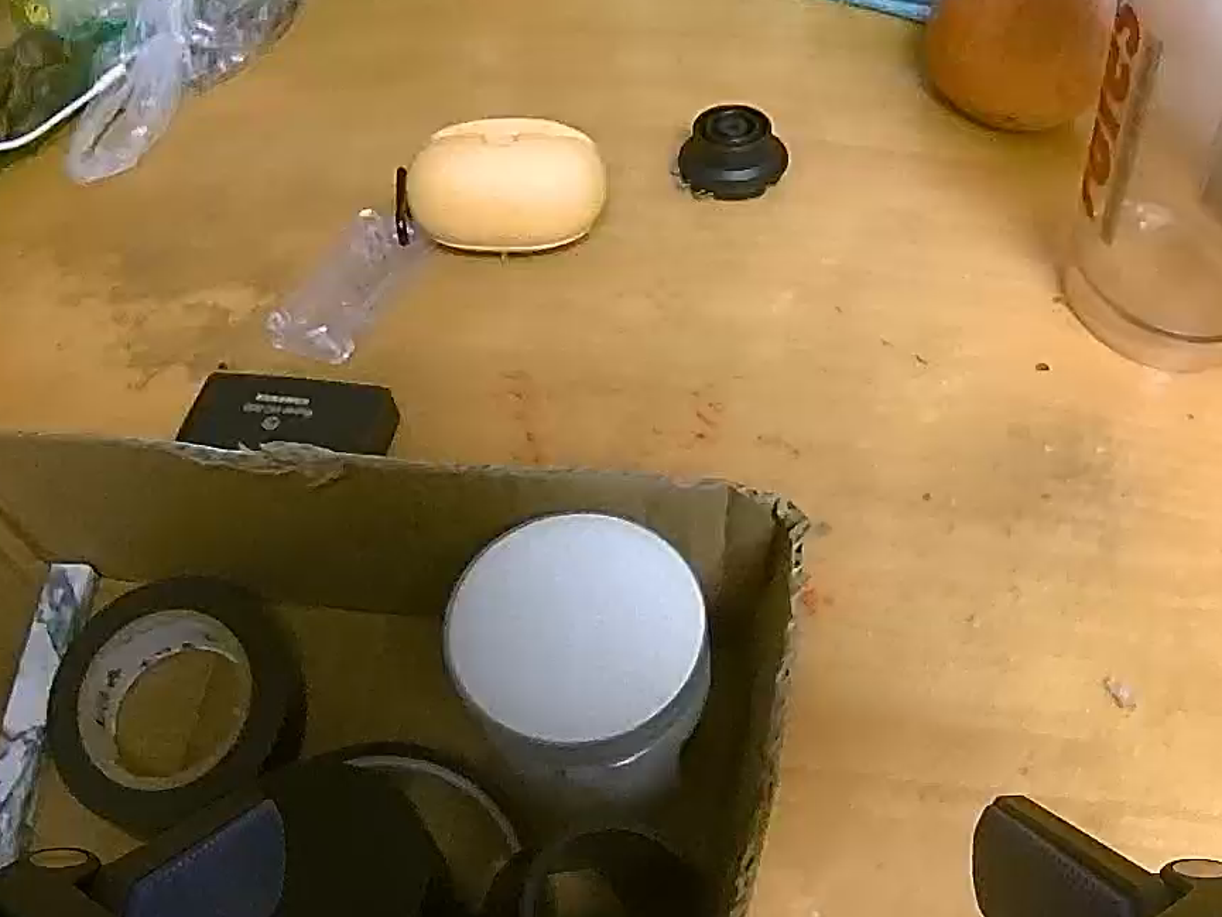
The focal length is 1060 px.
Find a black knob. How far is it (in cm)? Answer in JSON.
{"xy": [729, 150], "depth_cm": 36.7}
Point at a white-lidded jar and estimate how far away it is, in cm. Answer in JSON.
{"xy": [577, 647], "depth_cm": 21.0}
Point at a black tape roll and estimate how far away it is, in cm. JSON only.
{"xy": [171, 697], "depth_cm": 27.5}
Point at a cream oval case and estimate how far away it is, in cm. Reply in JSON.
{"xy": [507, 184], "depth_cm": 34.0}
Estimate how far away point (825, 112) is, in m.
0.409
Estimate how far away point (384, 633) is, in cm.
28.4
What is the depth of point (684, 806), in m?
0.233
